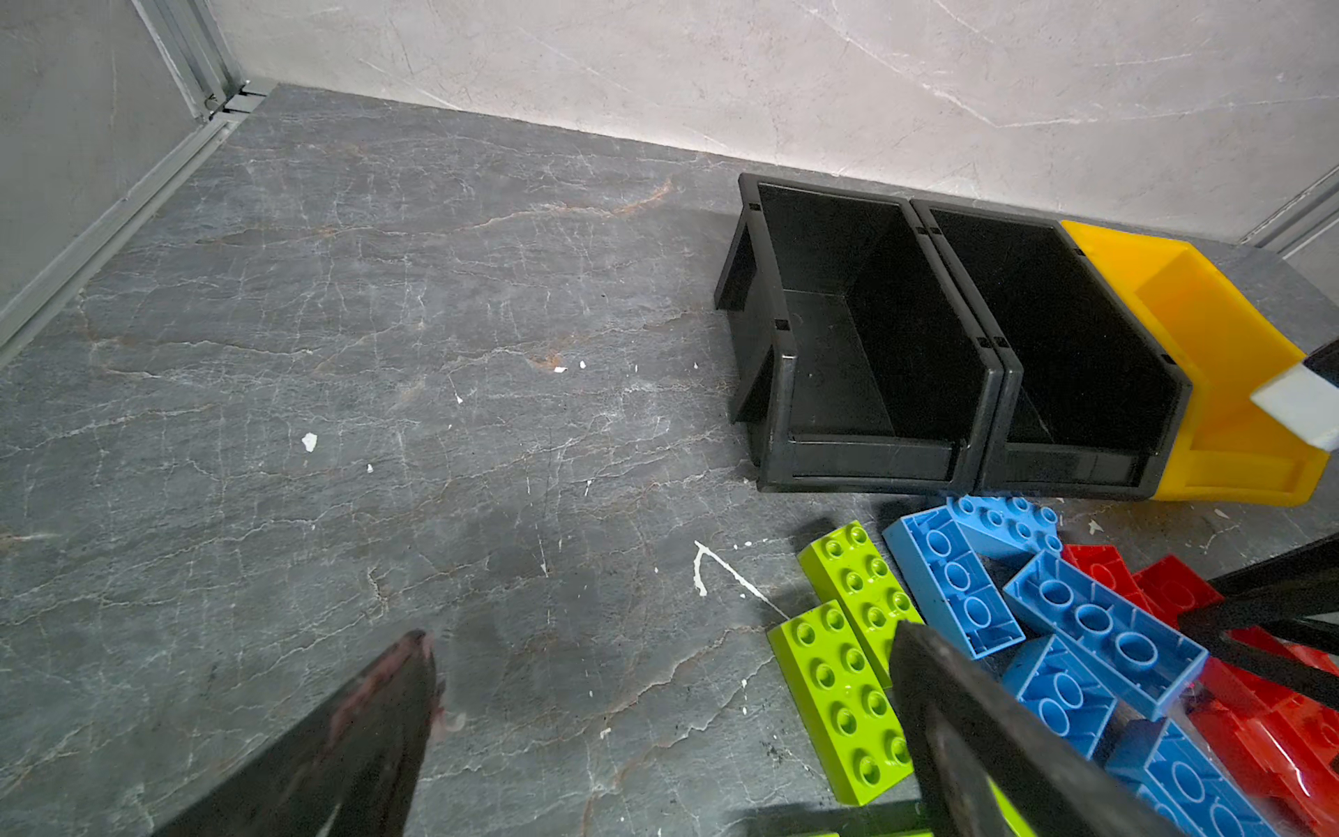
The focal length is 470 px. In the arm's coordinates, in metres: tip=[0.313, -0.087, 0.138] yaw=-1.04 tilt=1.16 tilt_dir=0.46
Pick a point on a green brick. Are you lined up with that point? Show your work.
Green brick: pixel (839, 695)
Going straight down, the gripper lands at: (615, 742)
Gap right in the picture ~ 0.091 m
Gap up in the picture ~ 0.014 m
Picture right, in the arm's axes = (cos(yaw), sin(yaw)) = (cos(-1.04), sin(-1.04)) = (0.506, -0.862)
Picture up, in the arm's axes = (-sin(yaw), cos(yaw)) = (0.862, 0.506)
Move = gap right * picture right + gap up * picture up = 0.091 * (0.506, -0.862) + 0.014 * (0.862, 0.506) = (0.058, -0.071) m
Target = tip + move = (0.313, -0.087) + (0.058, -0.071) = (0.371, -0.158) m
Length of the move = sqrt(0.058**2 + (-0.071)**2) = 0.092 m
Lined up (within 0.02 m)? 0.092 >= 0.02, so no
